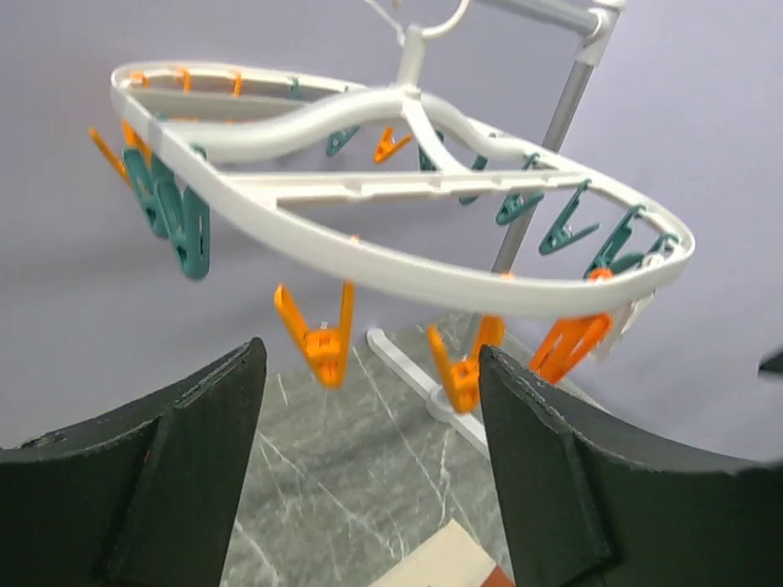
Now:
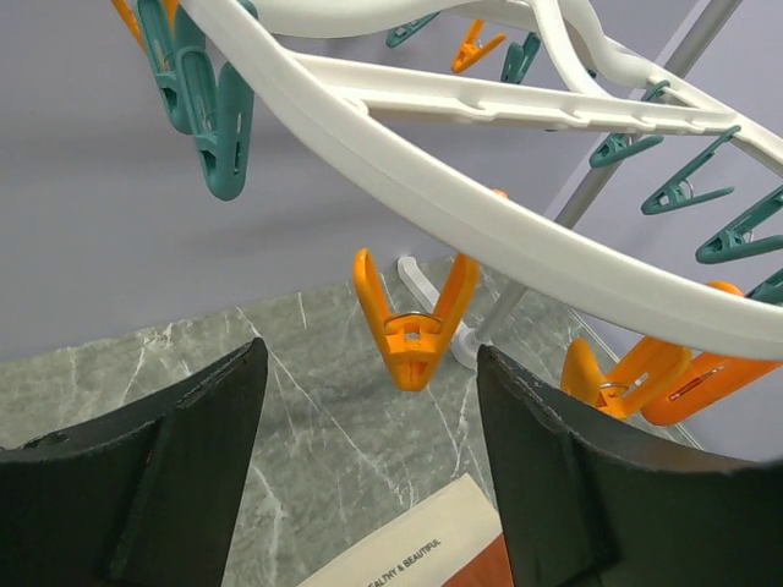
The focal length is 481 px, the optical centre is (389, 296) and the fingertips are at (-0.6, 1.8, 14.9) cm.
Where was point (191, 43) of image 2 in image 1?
[163, 176]
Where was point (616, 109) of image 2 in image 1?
[475, 179]
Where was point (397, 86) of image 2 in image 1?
[299, 186]
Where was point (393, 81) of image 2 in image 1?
[296, 183]
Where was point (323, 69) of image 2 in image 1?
[246, 181]
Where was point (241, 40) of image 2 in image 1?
[192, 170]
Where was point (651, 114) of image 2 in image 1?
[508, 179]
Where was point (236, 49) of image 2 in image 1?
[191, 176]
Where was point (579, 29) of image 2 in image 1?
[451, 127]
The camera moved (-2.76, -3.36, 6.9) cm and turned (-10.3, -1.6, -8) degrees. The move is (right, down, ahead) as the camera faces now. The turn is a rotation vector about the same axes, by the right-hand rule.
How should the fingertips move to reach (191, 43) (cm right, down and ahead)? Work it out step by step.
In image 1: (163, 176)
Lens distortion: small
With the camera's turn undone = (163, 176) rotated by (10.3, 1.6, 8) degrees = (190, 49)
Disparity in y = 49 − 43 = 6 px, too small to triangulate
Depth by eye ≈ 16.2 cm
Right of the camera ≈ -6.8 cm
Down from the camera ≈ -8.7 cm
From the fingertips = (right, down, depth) − fingertips = (-6.8, -8.7, 16.2) − (-0.6, 1.8, 14.9) = (-6.2, -10.5, 1.3) cm
Between the fingers? no
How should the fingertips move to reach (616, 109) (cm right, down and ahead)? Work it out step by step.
In image 1: (475, 179)
Lens distortion: small
With the camera's turn undone = (475, 179) rotated by (10.3, 1.6, 8) degrees = (517, 97)
Disparity in x = 517 − 616 = -99 px
Pixels from centre = 517 − 389 = 128 px
Depth = (focal length × move right − pixels from centre × move ahead) / disparity = (481 × (-2.76) − 128 × 6.9) / (-99) = (-1327.56 − 883.2) / (-99) = -2210.76 / (-99) = 22.3 cm
Right of the camera ≈ 10.6 cm
Down from the camera ≈ -8.8 cm
From the fingertips = (right, down, depth) − fingertips = (10.6, -8.8, 22.3) − (-0.6, 1.8, 14.9) = (11.2, -10.6, 7.4) cm
Between the fingers? no
